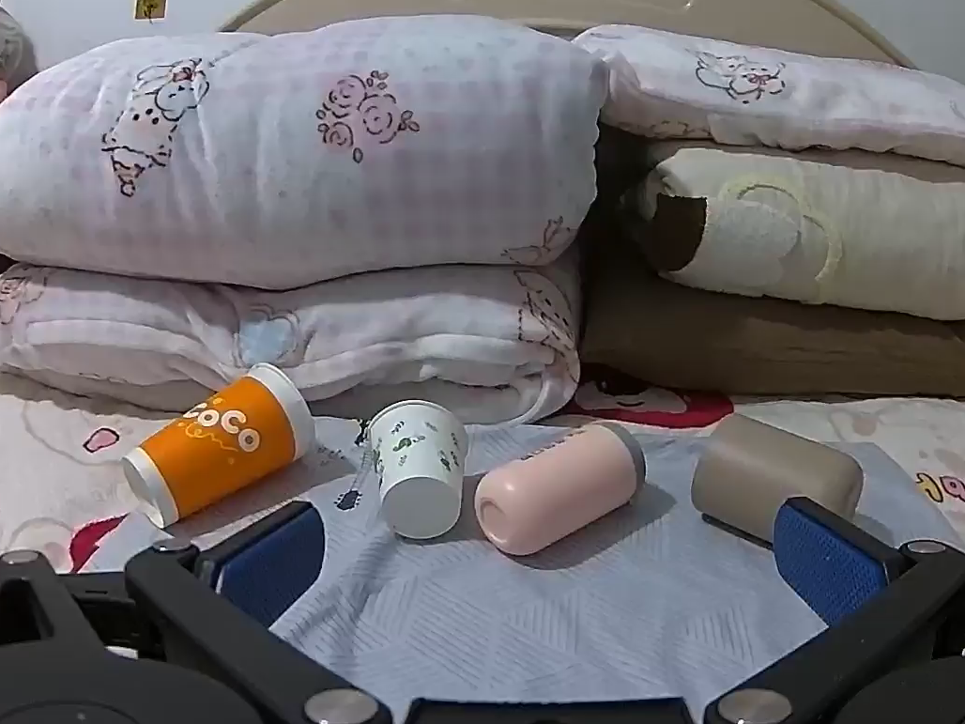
Relative to the camera, the white paper cup at (416, 440) sits at a depth of 44.2 centimetres.
The span of the pink tumbler from edge to edge is 5.5 centimetres.
At full length, the pink tumbler measures close to 11.8 centimetres.
From the viewpoint of this photo, the orange CoCo cup at (254, 427) is 45.3 centimetres away.
To grasp the white paper cup at (416, 440), the gripper must open about 5.7 centimetres.
By my estimate, the pink tumbler is 41.7 centimetres from the camera.
